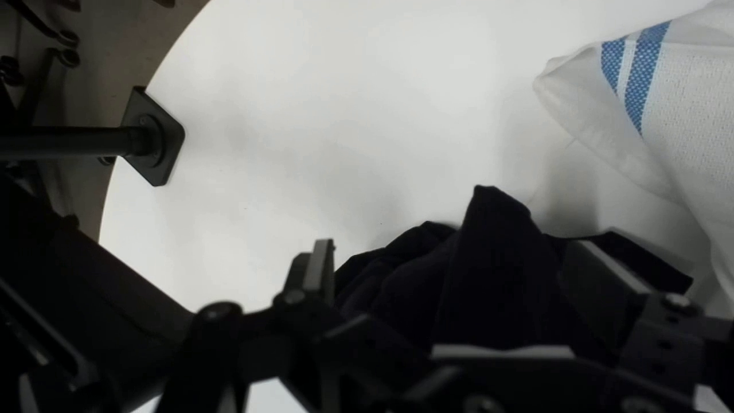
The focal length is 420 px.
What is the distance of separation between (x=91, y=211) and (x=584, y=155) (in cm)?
209.1

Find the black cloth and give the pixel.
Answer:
(498, 276)

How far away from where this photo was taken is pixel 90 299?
0.20 metres

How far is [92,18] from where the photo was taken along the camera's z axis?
1663 mm

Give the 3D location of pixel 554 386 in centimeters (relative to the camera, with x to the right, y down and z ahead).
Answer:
(3.9, 3.8, 8.8)

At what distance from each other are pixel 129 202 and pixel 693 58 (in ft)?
1.76

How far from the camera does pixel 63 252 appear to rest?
22.2cm

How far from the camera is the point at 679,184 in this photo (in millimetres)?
211

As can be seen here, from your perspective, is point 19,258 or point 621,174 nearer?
point 19,258

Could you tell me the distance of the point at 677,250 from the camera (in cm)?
27.0

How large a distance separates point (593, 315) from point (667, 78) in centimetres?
13.2

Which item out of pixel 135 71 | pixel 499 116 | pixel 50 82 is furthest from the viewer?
pixel 50 82

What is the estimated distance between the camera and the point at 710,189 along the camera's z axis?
0.659 feet

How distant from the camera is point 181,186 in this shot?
0.46 m

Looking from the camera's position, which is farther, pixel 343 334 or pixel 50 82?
pixel 50 82

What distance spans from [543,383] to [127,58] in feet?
6.19

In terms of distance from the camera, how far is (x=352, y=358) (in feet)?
0.29

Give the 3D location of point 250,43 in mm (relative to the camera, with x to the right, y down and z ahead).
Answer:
(-109, -153, 395)
